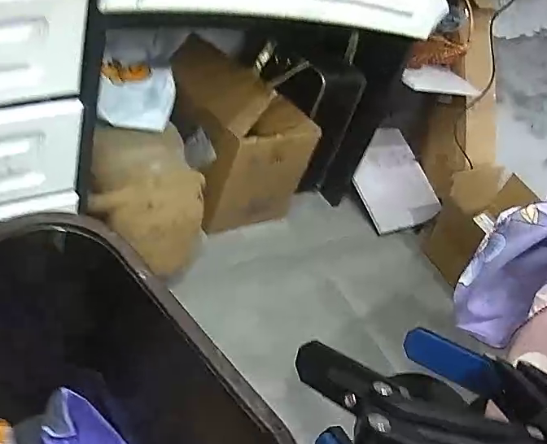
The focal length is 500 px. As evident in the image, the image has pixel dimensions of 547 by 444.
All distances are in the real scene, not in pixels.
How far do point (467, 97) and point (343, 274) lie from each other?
27.88 inches

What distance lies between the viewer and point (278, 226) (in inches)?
51.47

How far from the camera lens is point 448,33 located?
1371 millimetres

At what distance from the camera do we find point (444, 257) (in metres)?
1.389

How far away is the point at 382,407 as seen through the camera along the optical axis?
0.149 m

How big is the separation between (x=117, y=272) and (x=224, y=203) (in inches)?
30.86

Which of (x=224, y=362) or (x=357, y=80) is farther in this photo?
(x=357, y=80)

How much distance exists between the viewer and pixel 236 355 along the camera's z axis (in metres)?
0.969

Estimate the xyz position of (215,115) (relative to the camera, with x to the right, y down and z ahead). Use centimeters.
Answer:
(-11.6, -22.6, 104.4)

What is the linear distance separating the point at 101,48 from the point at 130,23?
0.058 metres

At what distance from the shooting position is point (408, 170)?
1.595 metres

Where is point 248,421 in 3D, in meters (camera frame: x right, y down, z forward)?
(-0.012, 0.124, 0.296)

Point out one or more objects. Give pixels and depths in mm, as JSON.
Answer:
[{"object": "dark brown trash bin", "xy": [273, 431], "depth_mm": 285}]

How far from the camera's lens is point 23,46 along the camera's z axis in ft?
1.923

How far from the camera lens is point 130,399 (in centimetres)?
40.4

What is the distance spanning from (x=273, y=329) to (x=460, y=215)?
63.7 centimetres

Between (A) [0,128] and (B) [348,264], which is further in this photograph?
(B) [348,264]

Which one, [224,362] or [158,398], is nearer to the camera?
[224,362]
